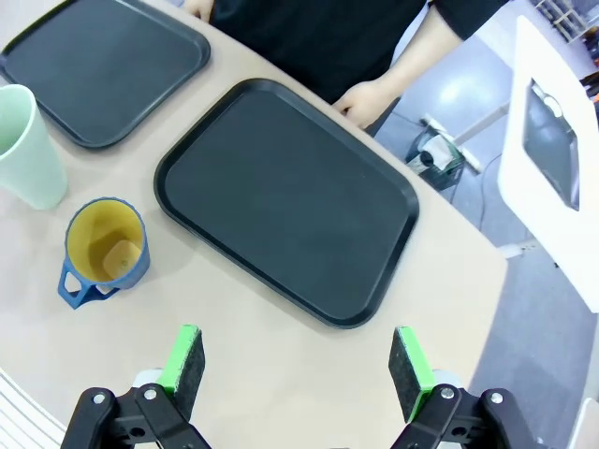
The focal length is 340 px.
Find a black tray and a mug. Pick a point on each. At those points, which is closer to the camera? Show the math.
Black tray: at (267, 180), depth ≈ 44.9 cm
Mug: at (107, 257), depth ≈ 35.2 cm
Compare the depths: 35.2 < 44.9
Closer to the camera: mug
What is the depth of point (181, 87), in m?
0.446
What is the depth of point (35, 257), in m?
0.327
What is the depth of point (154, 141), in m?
0.414
